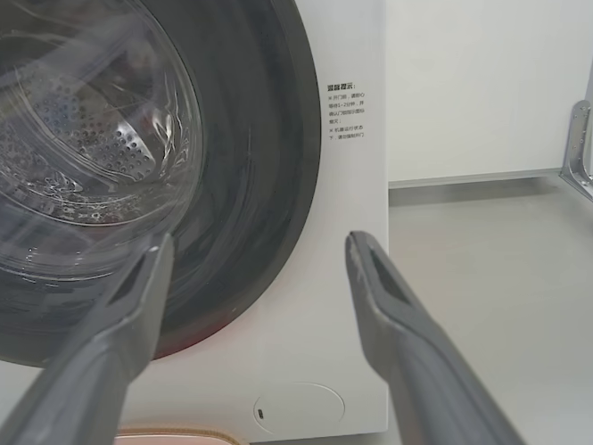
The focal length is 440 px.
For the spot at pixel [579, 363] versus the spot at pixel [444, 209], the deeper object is the spot at pixel [444, 209].
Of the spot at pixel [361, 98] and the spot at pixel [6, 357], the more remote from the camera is the spot at pixel [6, 357].
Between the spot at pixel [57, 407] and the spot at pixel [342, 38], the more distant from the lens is the spot at pixel [342, 38].
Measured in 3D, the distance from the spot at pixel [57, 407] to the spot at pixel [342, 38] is 32.6 cm.
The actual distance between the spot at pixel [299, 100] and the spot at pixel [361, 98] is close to 5.3 cm.
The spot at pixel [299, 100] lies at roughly 34.2 cm from the camera.
